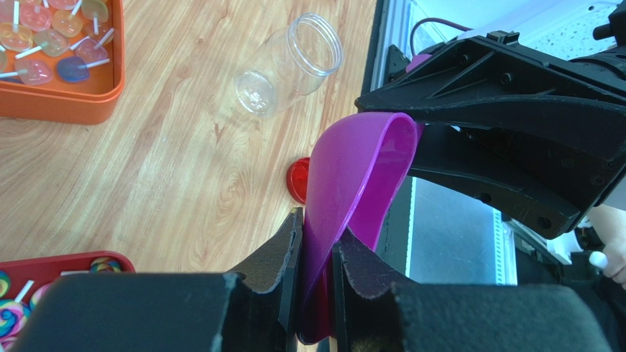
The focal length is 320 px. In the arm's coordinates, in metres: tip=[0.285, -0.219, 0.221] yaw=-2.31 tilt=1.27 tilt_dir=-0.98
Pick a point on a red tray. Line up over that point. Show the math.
Red tray: pixel (40, 269)
Going straight down, the gripper lands at: (183, 250)
Offset right in the image ~ -0.104 m
Offset up in the image ~ -0.022 m
Image right, in the arm's axes = (cos(yaw), sin(yaw)) = (cos(-2.31), sin(-2.31)) = (-0.674, -0.739)
Image up, in the arm's axes = (-sin(yaw), cos(yaw)) = (0.739, -0.674)
Move = offset right * image right + offset up * image up = -0.104 * (-0.674, -0.739) + (-0.022) * (0.739, -0.674) = (0.054, 0.092) m
Goal = tip + move = (0.285, -0.219) + (0.054, 0.092) = (0.339, -0.127) m
Distance to move = sqrt(0.054**2 + 0.092**2) = 0.107 m
Lined up to begin with (within 0.02 m)? 0.107 >= 0.02, so no
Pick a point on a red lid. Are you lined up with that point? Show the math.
Red lid: pixel (299, 169)
Going straight down, the gripper lands at: (183, 250)
Offset right in the image ~ 0.132 m
Offset up in the image ~ 0.114 m
Image right, in the arm's axes = (cos(yaw), sin(yaw)) = (cos(-2.31), sin(-2.31)) = (-0.674, -0.739)
Image up, in the arm's axes = (-sin(yaw), cos(yaw)) = (0.739, -0.674)
Move = offset right * image right + offset up * image up = 0.132 * (-0.674, -0.739) + 0.114 * (0.739, -0.674) = (-0.005, -0.174) m
Goal = tip + move = (0.285, -0.219) + (-0.005, -0.174) = (0.280, -0.393) m
Distance to move = sqrt((-0.005)**2 + (-0.174)**2) = 0.174 m
Lined up (within 0.02 m)? 0.174 >= 0.02, so no
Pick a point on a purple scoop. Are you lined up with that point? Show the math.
Purple scoop: pixel (364, 150)
Going straight down, the gripper lands at: (183, 250)
Offset right in the image ~ -0.010 m, ignoring height (the point only appears right of the landing spot because of the viewpoint)
Offset up in the image ~ 0.018 m
Image right, in the arm's axes = (cos(yaw), sin(yaw)) = (cos(-2.31), sin(-2.31)) = (-0.674, -0.739)
Image up, in the arm's axes = (-sin(yaw), cos(yaw)) = (0.739, -0.674)
Move = offset right * image right + offset up * image up = -0.010 * (-0.674, -0.739) + 0.018 * (0.739, -0.674) = (0.020, -0.005) m
Goal = tip + move = (0.285, -0.219) + (0.020, -0.005) = (0.305, -0.224) m
Distance to move = sqrt(0.020**2 + (-0.005)**2) = 0.021 m
Lined up (within 0.02 m)? 0.021 >= 0.02, so no
